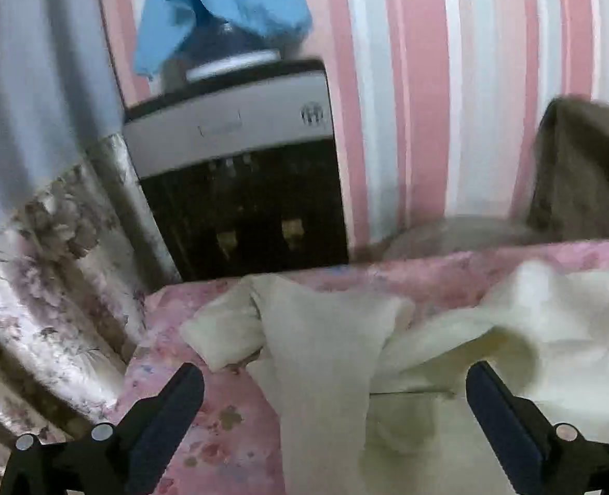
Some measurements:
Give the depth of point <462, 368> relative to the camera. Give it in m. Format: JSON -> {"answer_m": 0.249}
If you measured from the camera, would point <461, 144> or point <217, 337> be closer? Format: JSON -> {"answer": "point <217, 337>"}
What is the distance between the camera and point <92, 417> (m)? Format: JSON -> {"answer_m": 0.417}
